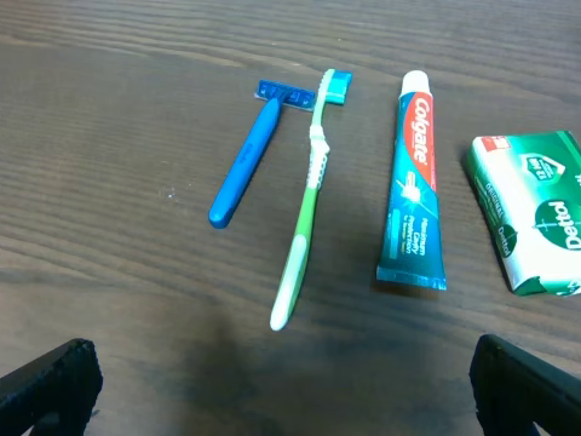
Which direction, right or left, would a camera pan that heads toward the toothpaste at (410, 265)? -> right
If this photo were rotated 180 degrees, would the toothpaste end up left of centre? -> yes
